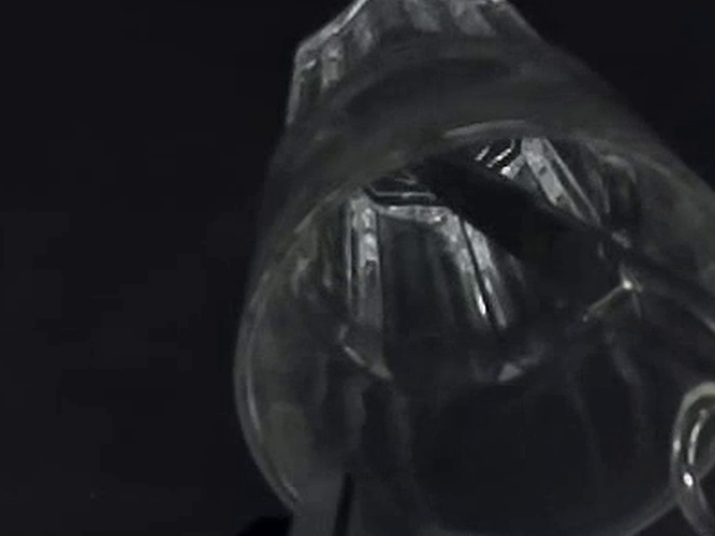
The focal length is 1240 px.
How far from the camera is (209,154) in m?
0.291

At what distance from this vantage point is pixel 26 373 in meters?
0.315

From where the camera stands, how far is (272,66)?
0.282 meters

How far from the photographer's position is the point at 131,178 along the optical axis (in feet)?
0.960

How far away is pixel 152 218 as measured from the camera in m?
0.297

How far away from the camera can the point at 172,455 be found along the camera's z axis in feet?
1.078

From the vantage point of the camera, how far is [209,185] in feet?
0.966

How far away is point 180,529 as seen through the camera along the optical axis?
34.0cm
